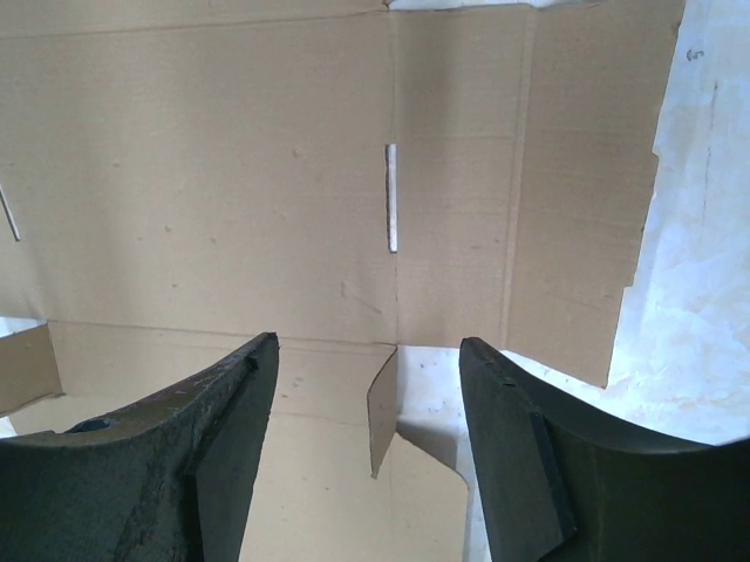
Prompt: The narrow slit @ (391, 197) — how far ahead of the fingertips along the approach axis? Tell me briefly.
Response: 11.6cm.

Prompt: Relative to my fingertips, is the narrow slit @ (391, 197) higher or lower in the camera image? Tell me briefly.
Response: In the camera image, the narrow slit @ (391, 197) appears higher than the fingertips.

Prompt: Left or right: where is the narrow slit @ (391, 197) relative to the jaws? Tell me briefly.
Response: right

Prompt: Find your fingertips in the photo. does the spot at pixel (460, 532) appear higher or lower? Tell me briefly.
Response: The spot at pixel (460, 532) is lower in the photo.

